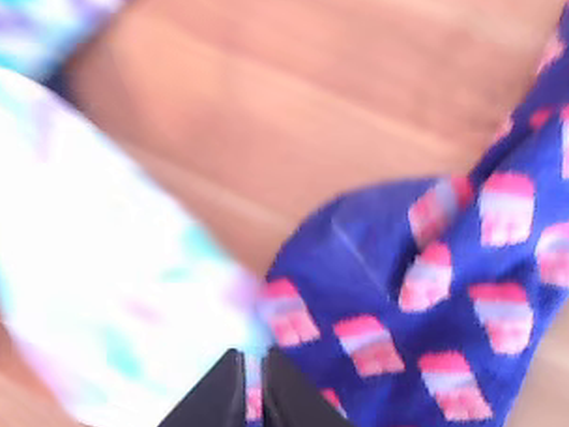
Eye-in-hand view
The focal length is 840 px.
| pixel [534, 124] depth (from camera) | 25 centimeters. |
| distance from camera to pixel [238, 81] | 30 centimeters. |
| the spotted sock at [526, 251] depth from viewpoint | 25 centimeters. |
| pixel [508, 10] z distance from camera | 29 centimeters. |
| distance from camera to pixel [350, 111] | 29 centimeters. |
| pixel [137, 214] / the spotted sock at [526, 251] distance | 12 centimeters. |
| point-to-point distance pixel [508, 10]–pixel [534, 124] | 6 centimeters. |
| closest between pixel [197, 92] and pixel [137, 214] | Pixel [137, 214]. |
